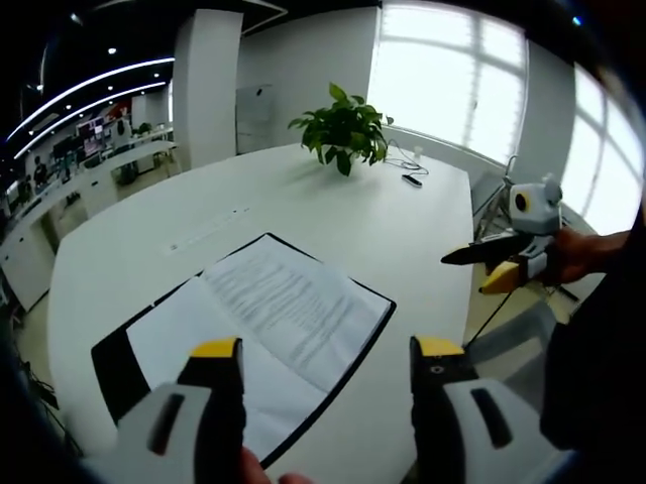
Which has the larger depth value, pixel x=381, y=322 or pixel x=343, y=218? pixel x=343, y=218
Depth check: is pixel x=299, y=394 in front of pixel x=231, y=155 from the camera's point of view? Yes.
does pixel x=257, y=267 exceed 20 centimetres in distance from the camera Yes.
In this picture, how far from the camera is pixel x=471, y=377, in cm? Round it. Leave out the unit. 5
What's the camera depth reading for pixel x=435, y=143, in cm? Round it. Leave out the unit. 189
